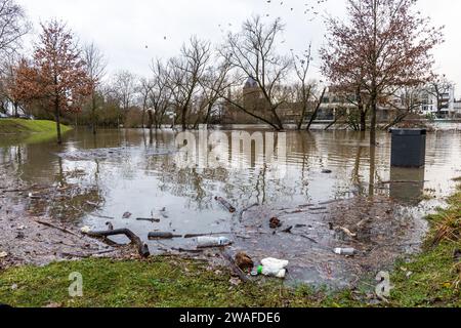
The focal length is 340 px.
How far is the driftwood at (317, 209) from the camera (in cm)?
575.0
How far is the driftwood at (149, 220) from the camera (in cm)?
527.9
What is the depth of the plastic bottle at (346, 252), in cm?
392.2
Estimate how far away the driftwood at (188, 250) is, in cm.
406.2
